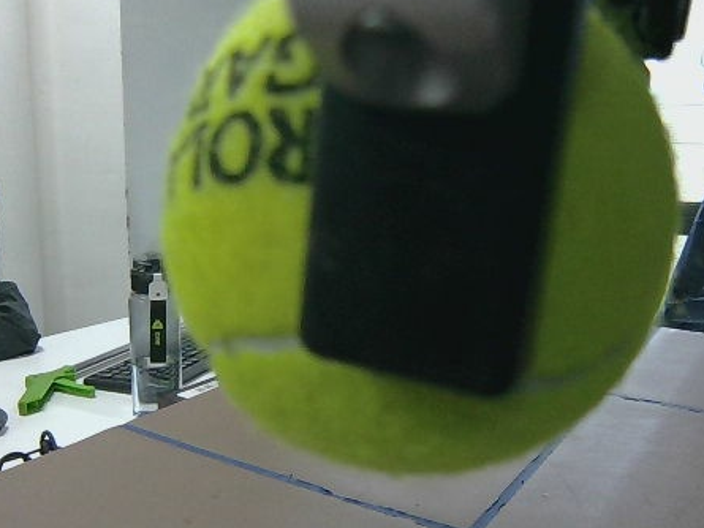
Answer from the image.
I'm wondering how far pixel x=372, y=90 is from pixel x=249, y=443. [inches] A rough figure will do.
28 inches

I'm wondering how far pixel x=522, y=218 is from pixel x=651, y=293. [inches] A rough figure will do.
1 inch

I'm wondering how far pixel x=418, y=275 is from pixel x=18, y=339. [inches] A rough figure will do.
55 inches

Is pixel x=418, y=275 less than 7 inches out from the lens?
Yes

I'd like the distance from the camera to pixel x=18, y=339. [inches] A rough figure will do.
53 inches

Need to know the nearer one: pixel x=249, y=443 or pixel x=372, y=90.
Pixel x=372, y=90

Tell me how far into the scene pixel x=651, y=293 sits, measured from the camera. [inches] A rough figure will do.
4 inches

